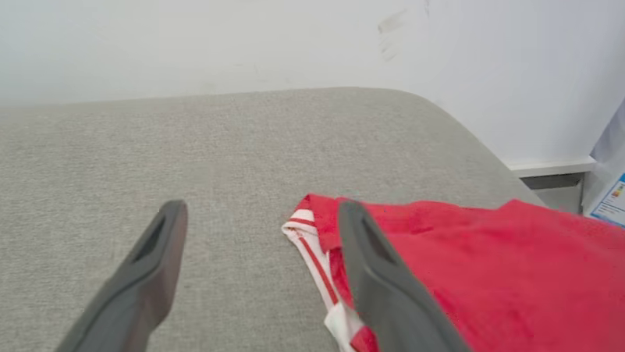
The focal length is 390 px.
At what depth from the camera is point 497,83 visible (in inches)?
27.68

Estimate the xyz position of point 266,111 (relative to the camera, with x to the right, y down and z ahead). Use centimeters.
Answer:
(-4.7, -6.5, 38.3)

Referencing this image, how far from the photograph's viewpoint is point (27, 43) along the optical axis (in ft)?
1.532

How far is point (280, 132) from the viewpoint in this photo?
345mm

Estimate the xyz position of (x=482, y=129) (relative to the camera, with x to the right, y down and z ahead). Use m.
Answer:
(0.310, -0.085, 0.756)

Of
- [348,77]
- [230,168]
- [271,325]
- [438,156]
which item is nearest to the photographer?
[271,325]

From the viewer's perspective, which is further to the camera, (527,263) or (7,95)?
(7,95)

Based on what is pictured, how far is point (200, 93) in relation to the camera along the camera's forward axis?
0.575 metres

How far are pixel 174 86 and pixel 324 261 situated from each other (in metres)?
0.434

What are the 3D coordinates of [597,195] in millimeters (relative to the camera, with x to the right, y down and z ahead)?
(558, 39, 819)

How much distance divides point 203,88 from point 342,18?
22.8 cm

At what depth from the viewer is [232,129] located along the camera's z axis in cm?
34.4

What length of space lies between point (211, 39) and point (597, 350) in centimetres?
52.1

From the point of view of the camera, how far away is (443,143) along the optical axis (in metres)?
0.368

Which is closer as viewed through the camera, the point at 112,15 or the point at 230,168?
the point at 230,168

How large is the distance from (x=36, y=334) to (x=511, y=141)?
82.5 cm

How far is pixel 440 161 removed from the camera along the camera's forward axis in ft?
1.118

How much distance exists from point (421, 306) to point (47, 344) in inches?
7.25

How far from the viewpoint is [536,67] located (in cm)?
70.3

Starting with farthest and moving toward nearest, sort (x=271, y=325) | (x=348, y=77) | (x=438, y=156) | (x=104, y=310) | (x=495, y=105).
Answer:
1. (x=495, y=105)
2. (x=348, y=77)
3. (x=438, y=156)
4. (x=271, y=325)
5. (x=104, y=310)

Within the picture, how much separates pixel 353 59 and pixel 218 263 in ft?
1.520

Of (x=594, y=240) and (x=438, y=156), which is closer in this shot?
(x=594, y=240)

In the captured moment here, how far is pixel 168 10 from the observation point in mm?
495
